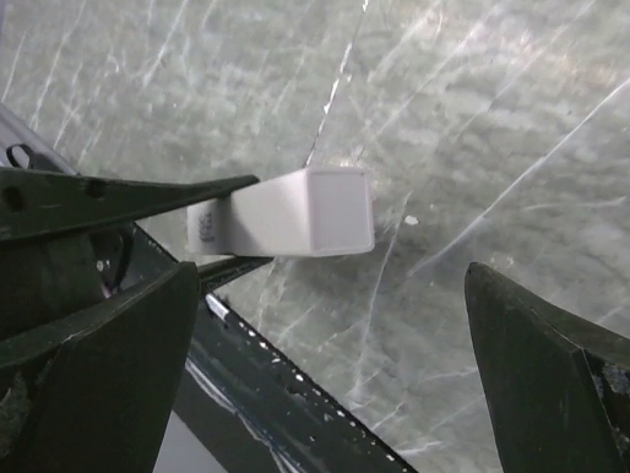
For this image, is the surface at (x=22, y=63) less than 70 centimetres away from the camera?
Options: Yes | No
Yes

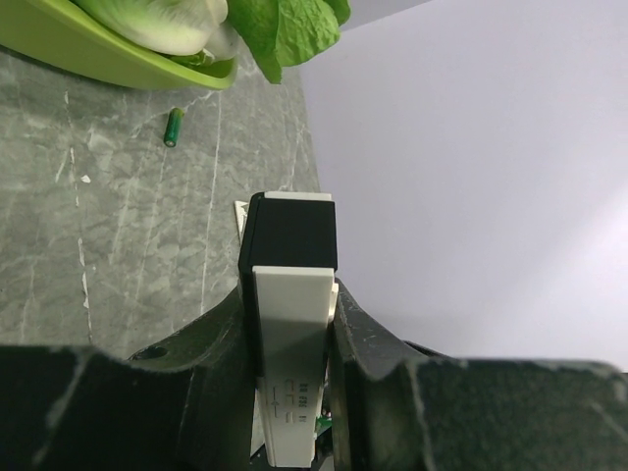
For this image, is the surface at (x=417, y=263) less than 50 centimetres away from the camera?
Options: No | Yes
No

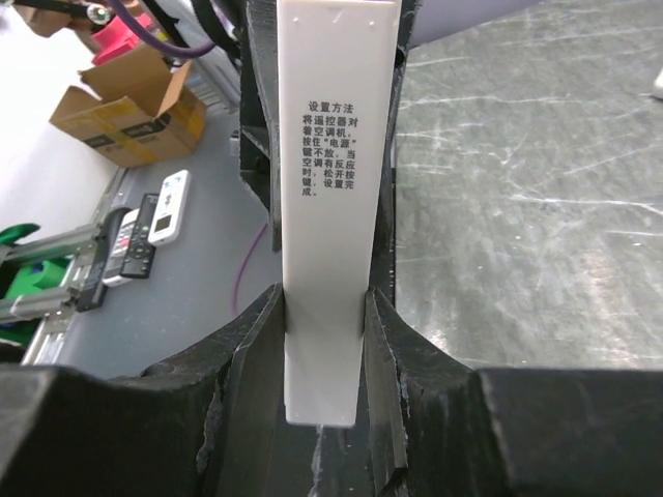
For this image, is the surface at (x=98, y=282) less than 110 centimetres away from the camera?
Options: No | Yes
Yes

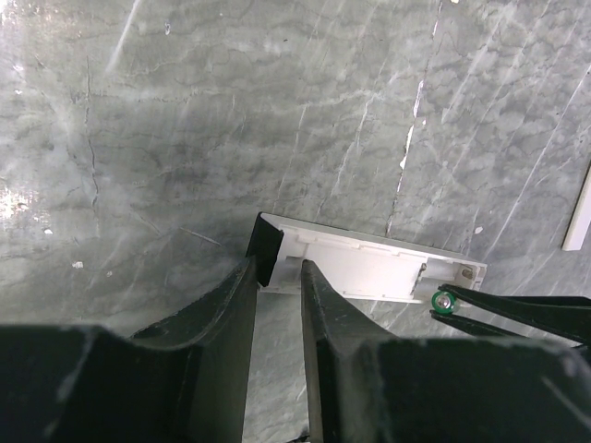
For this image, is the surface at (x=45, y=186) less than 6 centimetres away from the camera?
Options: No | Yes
No

